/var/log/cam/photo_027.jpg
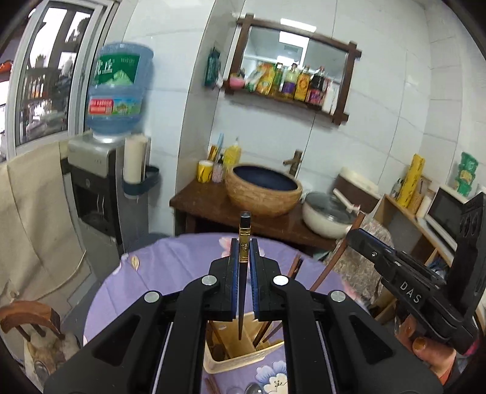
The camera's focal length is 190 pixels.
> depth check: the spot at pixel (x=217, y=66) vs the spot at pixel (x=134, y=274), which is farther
Looking at the spot at pixel (x=217, y=66) and the spot at pixel (x=134, y=274), the one further back is the spot at pixel (x=217, y=66).
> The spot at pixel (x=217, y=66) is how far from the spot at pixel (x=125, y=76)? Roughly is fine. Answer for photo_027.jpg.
The vector from the spot at pixel (x=125, y=76) to the spot at pixel (x=217, y=66) has a length of 430mm.
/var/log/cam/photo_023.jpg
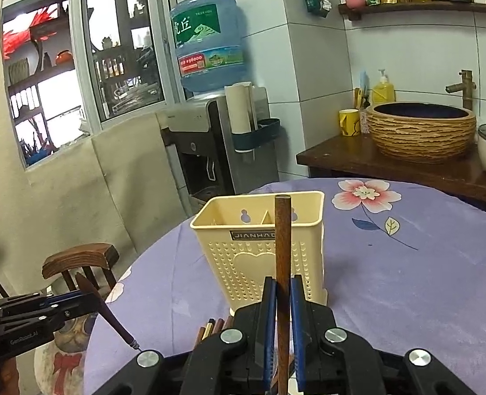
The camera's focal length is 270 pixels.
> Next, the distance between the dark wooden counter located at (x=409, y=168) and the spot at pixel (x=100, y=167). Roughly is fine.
distance from the dark wooden counter located at (x=409, y=168) to the spot at pixel (x=100, y=167) is roughly 1093mm
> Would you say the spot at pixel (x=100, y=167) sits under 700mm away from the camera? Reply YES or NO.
NO
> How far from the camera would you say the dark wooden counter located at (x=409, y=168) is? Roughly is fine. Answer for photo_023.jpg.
The depth of the dark wooden counter located at (x=409, y=168) is 667mm.
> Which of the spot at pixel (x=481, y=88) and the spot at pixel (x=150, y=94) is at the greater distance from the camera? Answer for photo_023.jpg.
Between the spot at pixel (x=481, y=88) and the spot at pixel (x=150, y=94), the more distant from the lens is the spot at pixel (x=150, y=94).
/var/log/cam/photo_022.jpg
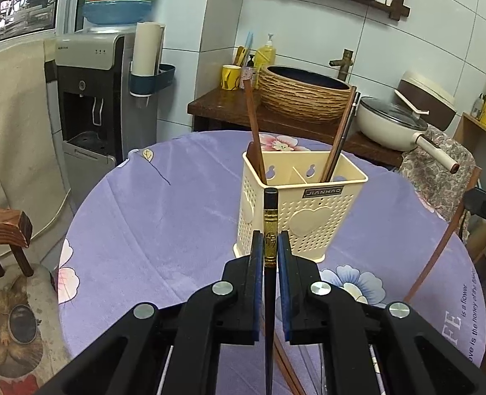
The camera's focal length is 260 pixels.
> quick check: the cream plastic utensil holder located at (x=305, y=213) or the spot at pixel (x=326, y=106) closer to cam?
Of the cream plastic utensil holder located at (x=305, y=213) and the spot at pixel (x=326, y=106), the camera is closer to the cream plastic utensil holder located at (x=305, y=213).
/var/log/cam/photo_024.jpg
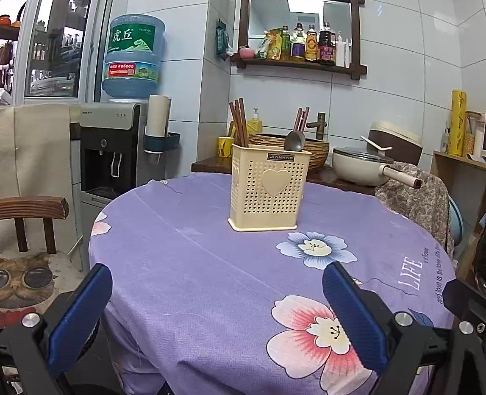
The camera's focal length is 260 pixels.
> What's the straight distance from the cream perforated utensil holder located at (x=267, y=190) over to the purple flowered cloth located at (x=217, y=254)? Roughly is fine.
The direct distance between the cream perforated utensil holder located at (x=267, y=190) and the purple flowered cloth located at (x=217, y=254) works out to 153mm.
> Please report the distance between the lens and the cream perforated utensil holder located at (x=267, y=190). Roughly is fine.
Along the camera's viewing axis, the cream perforated utensil holder located at (x=267, y=190) is 474mm out.
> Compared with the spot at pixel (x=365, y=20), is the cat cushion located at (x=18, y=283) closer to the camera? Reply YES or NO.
YES
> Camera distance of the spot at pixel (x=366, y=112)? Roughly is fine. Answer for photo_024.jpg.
Seen from the camera, the spot at pixel (x=366, y=112) lies at a depth of 1307mm.
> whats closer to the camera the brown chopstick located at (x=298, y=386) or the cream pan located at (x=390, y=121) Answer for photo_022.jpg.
Out of the brown chopstick located at (x=298, y=386) and the cream pan located at (x=390, y=121), closest to the camera is the brown chopstick.
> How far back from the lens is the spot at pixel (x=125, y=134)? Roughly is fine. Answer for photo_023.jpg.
The camera is separated from the spot at pixel (x=125, y=134) by 1033mm.
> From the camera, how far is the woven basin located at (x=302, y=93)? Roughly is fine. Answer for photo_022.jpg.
From where the picture was taken, the woven basin located at (x=302, y=93) is about 770mm away.
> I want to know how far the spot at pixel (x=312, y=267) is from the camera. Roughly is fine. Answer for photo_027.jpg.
The distance between the lens and the spot at pixel (x=312, y=267) is 589mm.
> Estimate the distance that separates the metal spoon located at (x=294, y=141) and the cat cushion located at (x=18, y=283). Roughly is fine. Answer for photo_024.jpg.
Measured point to point, the metal spoon located at (x=294, y=141) and the cat cushion located at (x=18, y=283) are 617mm apart.
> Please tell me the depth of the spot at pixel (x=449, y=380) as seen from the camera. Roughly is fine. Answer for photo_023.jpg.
The spot at pixel (x=449, y=380) lies at roughly 45mm from the camera.
